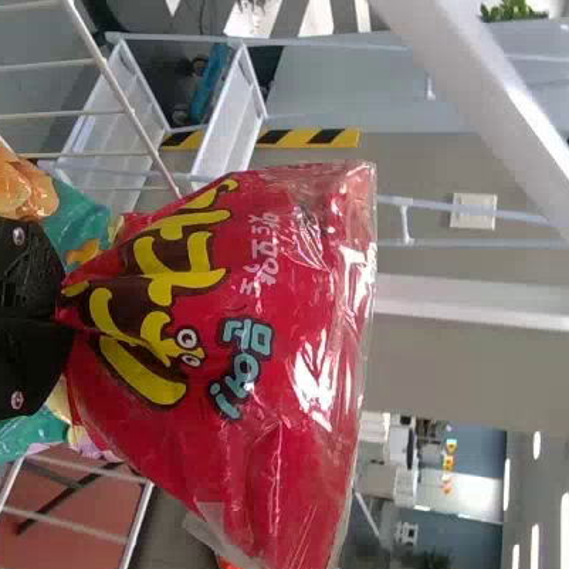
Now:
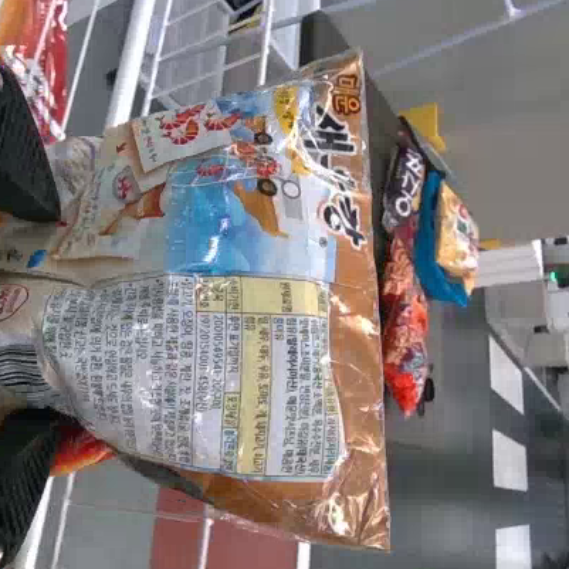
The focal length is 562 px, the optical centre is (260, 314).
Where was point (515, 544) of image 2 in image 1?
out of view
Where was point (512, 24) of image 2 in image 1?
[405, 247]
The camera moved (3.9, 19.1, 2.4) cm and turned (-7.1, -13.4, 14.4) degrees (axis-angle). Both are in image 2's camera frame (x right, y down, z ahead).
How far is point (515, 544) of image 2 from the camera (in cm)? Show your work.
In image 1: out of view, so can't triangulate
Estimated depth ≈ 569.1 cm
